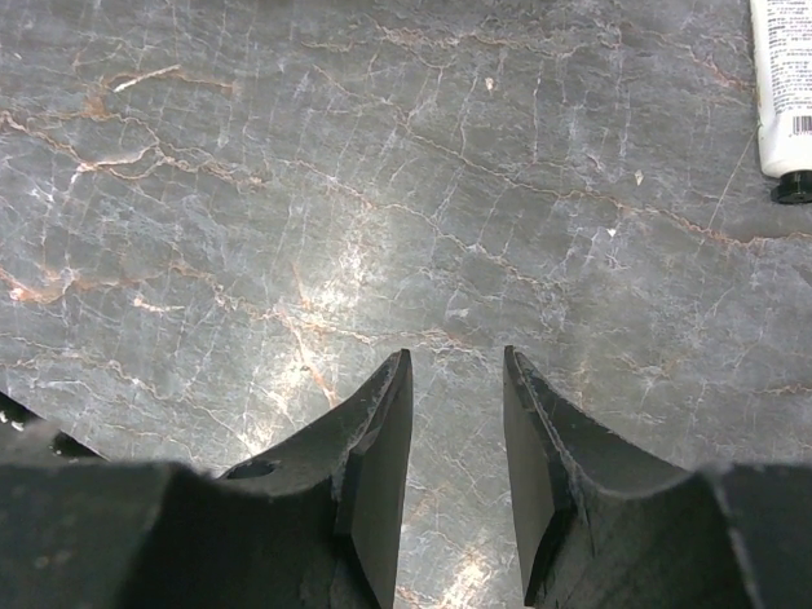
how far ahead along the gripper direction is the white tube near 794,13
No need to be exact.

13 centimeters.

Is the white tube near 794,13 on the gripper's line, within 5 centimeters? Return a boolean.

False

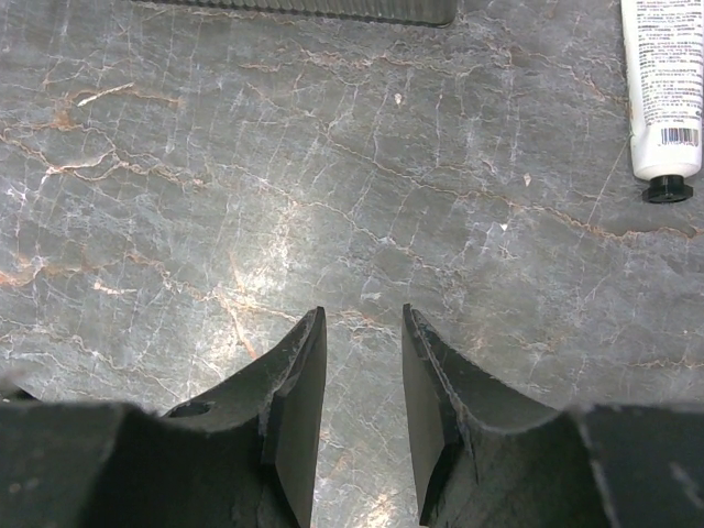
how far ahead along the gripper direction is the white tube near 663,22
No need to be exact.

13 centimeters.

